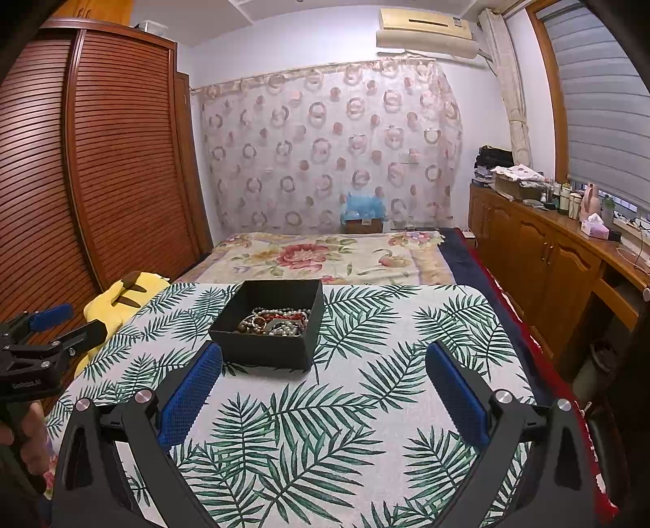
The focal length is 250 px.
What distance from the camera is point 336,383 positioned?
27.2 centimetres

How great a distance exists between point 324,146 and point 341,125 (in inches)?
9.12

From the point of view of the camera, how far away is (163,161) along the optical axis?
1027mm

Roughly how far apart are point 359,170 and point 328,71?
0.953 metres

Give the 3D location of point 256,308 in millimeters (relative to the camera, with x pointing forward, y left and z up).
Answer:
(410, 114, -58)

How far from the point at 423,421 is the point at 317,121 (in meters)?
2.168

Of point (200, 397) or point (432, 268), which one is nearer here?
point (200, 397)

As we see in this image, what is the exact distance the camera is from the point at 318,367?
0.297 metres

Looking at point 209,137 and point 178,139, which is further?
point 209,137

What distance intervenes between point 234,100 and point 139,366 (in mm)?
2314

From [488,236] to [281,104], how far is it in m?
2.030

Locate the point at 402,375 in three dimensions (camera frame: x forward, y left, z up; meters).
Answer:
(0.269, -0.093, -0.120)

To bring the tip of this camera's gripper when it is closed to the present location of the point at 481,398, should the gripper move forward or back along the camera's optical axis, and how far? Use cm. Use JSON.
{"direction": "back", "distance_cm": 6.6}

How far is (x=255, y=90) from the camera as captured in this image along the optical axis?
5.612ft

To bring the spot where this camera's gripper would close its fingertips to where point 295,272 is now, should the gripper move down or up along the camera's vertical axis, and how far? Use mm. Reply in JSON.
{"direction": "up", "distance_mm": 43}

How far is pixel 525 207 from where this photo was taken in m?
1.119

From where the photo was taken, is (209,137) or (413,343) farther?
(209,137)

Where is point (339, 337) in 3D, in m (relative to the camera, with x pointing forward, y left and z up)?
(0.342, -0.022, -0.088)

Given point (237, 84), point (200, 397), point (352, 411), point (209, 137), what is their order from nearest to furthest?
point (200, 397) < point (352, 411) < point (237, 84) < point (209, 137)

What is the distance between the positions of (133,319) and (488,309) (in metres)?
0.679

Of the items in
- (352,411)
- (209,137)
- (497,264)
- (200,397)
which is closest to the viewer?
(200,397)

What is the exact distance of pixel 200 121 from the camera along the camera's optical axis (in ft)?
6.081

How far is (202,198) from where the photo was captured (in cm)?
213.0

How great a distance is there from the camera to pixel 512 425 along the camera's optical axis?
0.153 feet

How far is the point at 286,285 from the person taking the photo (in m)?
0.386

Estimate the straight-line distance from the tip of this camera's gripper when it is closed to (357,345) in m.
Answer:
0.207

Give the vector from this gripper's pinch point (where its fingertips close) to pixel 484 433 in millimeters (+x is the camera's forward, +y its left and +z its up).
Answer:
(-76, -48, -13)
